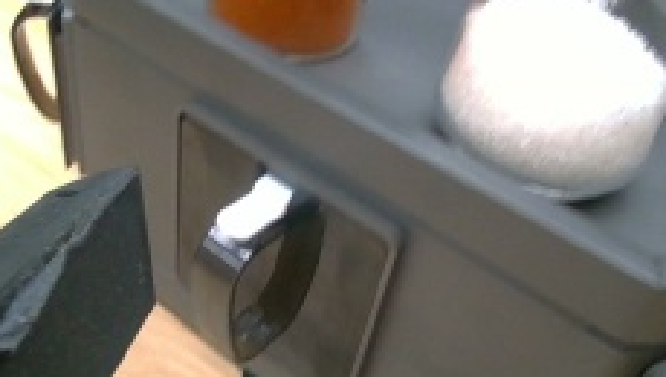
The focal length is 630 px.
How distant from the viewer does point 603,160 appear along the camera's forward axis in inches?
6.40

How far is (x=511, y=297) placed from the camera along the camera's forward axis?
13.2 cm

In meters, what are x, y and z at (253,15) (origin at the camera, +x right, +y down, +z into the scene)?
(-0.025, -0.056, 0.203)

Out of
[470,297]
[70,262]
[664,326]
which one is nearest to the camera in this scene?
[70,262]

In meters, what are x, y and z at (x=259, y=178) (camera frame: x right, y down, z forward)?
(-0.018, -0.003, 0.159)

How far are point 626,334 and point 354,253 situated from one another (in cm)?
6.6

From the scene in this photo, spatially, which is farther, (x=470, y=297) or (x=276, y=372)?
(x=276, y=372)

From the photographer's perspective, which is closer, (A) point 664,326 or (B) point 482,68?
(A) point 664,326

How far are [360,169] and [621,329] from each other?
0.208ft

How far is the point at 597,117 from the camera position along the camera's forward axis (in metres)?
0.154

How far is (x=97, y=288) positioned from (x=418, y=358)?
0.098 meters

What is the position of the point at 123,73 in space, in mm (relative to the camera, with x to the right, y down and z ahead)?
(-61, -34, 188)

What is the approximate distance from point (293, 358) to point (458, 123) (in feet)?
0.270

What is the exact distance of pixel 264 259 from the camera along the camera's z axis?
14.5 centimetres

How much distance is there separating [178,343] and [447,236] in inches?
4.86

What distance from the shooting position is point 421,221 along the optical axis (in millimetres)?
139

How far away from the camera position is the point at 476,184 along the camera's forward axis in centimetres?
12.7

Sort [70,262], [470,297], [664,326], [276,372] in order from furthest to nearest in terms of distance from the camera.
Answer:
[276,372] > [470,297] > [664,326] > [70,262]

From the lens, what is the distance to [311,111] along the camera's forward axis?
0.479 feet

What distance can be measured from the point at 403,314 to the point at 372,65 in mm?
100

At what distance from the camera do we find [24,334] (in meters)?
0.064

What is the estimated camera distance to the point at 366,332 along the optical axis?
163 mm

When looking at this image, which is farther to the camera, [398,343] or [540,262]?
[398,343]
